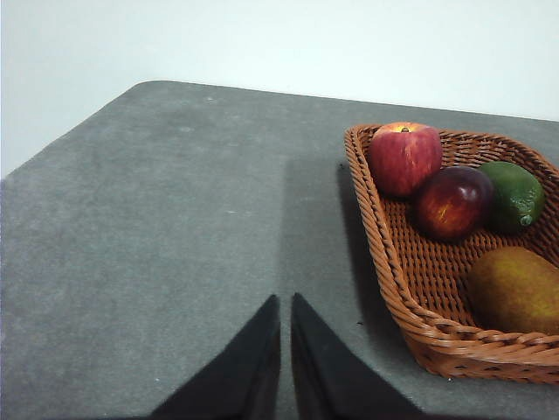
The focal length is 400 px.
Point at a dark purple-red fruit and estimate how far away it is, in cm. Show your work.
Pixel: (452, 203)
Edge pixels: (424, 233), (484, 173)
Apparent size = √((484 - 424)² + (233 - 173)²) = 85 px
Actual size ≈ 6.9 cm
Depth = focal length × actual size / apparent size = 400 × 6.9 / 85 = 32.5 cm
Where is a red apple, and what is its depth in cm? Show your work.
Pixel: (404, 157)
Edge pixels: (405, 122), (405, 196)
Apparent size = 196 - 122 = 74 px
Actual size ≈ 7.2 cm
Depth = focal length × actual size / apparent size = 400 × 7.2 / 74 = 38.9 cm
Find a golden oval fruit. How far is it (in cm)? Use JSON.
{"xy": [515, 288], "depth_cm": 24.4}
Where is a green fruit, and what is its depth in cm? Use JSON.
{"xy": [515, 196], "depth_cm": 33.7}
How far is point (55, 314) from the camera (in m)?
0.257
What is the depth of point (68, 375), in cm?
22.2
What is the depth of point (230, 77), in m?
0.699
